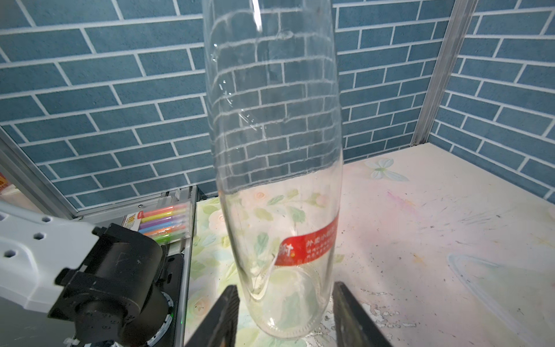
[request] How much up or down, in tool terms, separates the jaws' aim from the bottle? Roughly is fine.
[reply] 8 cm up
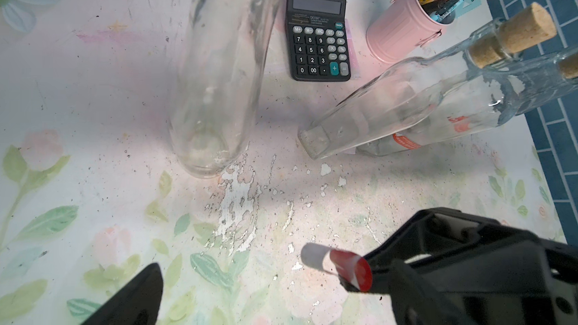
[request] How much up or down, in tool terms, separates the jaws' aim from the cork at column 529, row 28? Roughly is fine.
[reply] 8 cm up
